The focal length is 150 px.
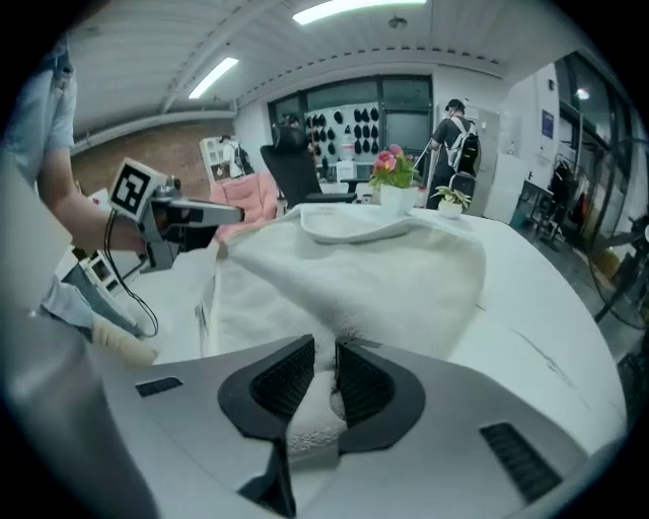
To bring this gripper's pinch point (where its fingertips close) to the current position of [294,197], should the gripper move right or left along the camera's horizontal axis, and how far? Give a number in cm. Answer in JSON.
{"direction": "left", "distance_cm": 17.9}

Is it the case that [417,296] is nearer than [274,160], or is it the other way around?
[417,296]

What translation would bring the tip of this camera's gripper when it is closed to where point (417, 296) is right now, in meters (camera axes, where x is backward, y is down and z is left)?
(-0.040, -0.018, -0.104)

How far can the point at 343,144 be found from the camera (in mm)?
2232

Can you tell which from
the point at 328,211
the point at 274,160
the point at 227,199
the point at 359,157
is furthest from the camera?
the point at 359,157

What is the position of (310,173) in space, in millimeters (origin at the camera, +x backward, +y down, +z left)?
(-1036, -662, 109)

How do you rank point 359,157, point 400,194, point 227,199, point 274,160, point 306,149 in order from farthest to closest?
point 359,157 → point 227,199 → point 306,149 → point 274,160 → point 400,194

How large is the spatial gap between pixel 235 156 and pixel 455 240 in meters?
4.47

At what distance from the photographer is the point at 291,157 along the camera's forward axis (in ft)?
2.81

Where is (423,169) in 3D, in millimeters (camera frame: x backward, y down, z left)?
(-2306, -1739, -1814)

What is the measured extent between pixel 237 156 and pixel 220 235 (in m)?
3.33

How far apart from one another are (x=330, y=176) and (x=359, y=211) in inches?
131.81

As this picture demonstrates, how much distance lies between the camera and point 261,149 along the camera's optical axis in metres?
0.68

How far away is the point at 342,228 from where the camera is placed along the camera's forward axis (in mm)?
292

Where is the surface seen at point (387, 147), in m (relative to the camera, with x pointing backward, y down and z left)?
(-2.378, -2.191, -1.175)

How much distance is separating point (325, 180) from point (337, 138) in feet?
3.12

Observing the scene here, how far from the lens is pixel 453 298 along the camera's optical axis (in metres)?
0.14

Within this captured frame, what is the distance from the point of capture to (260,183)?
4.522ft

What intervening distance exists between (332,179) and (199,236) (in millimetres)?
3530

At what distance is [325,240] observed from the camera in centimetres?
23.7

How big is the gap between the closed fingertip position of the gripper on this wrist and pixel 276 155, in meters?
0.97

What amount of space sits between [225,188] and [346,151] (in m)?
2.04

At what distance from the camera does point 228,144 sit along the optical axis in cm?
286.3

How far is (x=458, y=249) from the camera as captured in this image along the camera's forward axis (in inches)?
8.33

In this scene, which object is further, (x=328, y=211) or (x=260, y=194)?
(x=260, y=194)

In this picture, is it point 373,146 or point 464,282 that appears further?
point 373,146
